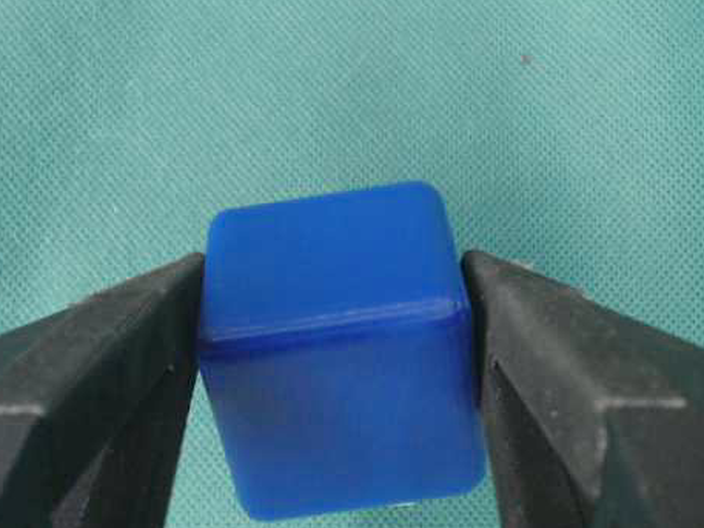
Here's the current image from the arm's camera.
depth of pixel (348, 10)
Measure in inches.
8.6
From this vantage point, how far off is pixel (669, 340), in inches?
4.3
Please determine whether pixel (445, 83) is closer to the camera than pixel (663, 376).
no
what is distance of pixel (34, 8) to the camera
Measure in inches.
8.4
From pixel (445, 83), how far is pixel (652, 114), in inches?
1.8
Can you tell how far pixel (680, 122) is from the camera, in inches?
8.6
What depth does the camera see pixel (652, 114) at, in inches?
8.6
